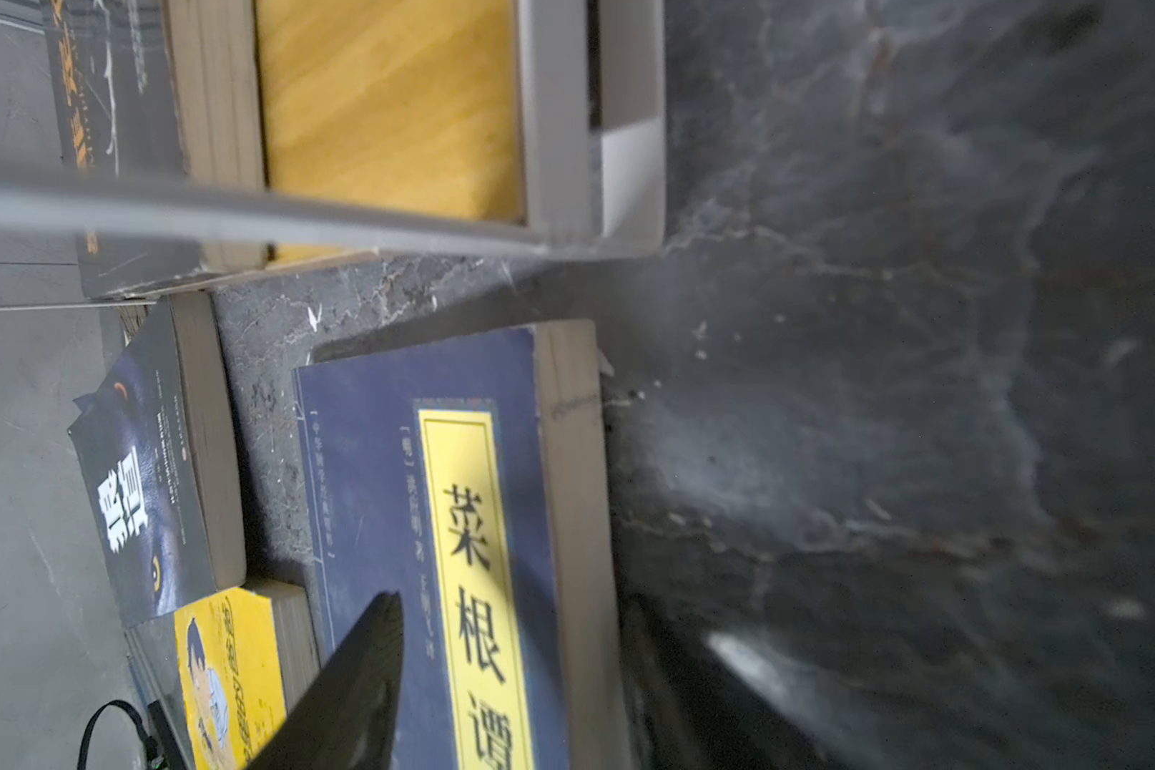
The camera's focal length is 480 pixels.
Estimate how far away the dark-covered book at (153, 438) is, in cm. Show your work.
Physical span ≈ 14.5 cm
Edges: (133, 338), (187, 604)
Span in the image = √((187 - 133)² + (604 - 338)²) = 271 px
Depth = focal length · physical span / span in the image = 480 · 14.5 / 271 = 25.7 cm
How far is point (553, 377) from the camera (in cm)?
8.8
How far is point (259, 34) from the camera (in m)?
0.103
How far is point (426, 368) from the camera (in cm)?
11.1
